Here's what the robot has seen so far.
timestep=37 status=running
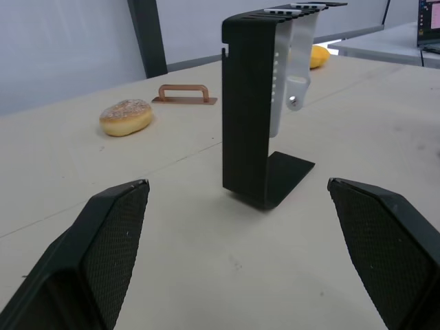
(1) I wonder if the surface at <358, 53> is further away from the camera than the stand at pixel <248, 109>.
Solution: yes
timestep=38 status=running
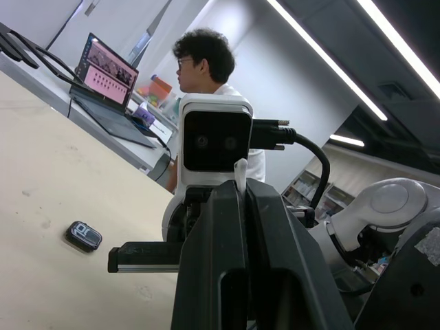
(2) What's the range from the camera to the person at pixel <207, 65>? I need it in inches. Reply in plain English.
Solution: The person at pixel <207, 65> appears at a camera distance of 39.7 inches.
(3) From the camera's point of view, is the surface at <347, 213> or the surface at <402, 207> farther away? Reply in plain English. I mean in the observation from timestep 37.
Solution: Between the surface at <347, 213> and the surface at <402, 207>, the one that lies farther from the camera is the surface at <347, 213>.
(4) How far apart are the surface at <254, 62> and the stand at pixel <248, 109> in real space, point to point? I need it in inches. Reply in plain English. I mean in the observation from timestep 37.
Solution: The distance separating the surface at <254, 62> and the stand at pixel <248, 109> is roughly 1.4 inches.
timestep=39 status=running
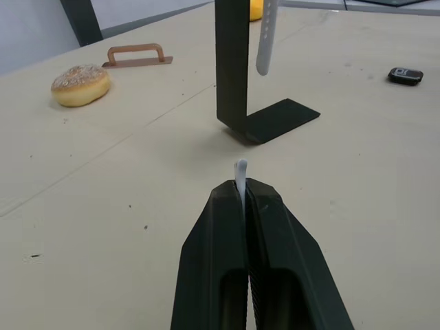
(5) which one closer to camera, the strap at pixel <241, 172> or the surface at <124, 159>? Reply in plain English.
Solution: Between the surface at <124, 159> and the strap at pixel <241, 172>, the nearer to the camera turns out to be the strap at pixel <241, 172>.
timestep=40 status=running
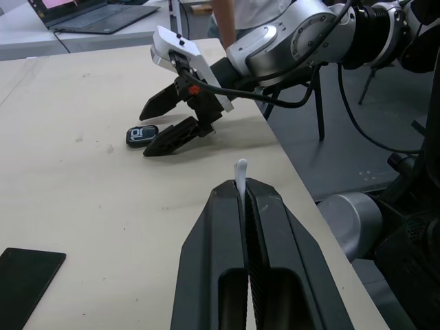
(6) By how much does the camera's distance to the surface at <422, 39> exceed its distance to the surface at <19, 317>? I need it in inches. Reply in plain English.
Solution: Depth-wise, the surface at <422, 39> exceeds the surface at <19, 317> by 3.3 inches.
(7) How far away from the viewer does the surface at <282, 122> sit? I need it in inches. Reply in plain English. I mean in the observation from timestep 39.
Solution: In camera coordinates, the surface at <282, 122> has a depth of 12.2 inches.
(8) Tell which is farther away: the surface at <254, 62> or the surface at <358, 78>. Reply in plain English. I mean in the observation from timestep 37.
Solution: Between the surface at <254, 62> and the surface at <358, 78>, the greater distance from the camera belongs to the surface at <358, 78>.
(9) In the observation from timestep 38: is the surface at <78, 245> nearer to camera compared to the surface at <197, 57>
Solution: yes
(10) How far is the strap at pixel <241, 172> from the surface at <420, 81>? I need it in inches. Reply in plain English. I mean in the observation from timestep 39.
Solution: The direct distance between the strap at pixel <241, 172> and the surface at <420, 81> works out to 15.4 inches.
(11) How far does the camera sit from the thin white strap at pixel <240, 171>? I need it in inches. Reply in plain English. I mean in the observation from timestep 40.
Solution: Measured from the camera, the thin white strap at pixel <240, 171> is 3.6 inches away.
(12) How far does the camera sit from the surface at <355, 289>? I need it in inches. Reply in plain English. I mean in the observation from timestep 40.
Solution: The z-distance from the camera to the surface at <355, 289> is 7.7 inches.
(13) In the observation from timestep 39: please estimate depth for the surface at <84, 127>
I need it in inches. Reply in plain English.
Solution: Along the camera's viewing axis, the surface at <84, 127> is 13.4 inches out.
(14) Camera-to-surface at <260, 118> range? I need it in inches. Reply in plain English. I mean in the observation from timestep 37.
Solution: The surface at <260, 118> sits 8.2 inches from the camera.
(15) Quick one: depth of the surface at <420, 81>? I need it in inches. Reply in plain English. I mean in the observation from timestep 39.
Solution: From the lens, the surface at <420, 81> is about 14.1 inches away.
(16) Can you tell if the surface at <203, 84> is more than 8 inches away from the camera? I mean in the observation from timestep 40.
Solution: yes
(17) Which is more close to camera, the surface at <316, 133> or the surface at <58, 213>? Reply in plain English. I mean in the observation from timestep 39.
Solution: Checking the surface at <316, 133> against the surface at <58, 213>, the one with less depth is the surface at <58, 213>.
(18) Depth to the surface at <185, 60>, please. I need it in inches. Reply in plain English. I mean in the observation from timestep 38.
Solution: By my estimate, the surface at <185, 60> is 39.8 inches from the camera.
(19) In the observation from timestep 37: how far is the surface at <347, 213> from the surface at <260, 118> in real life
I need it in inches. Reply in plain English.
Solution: From the surface at <260, 118> to the surface at <347, 213> it is 5.1 inches.
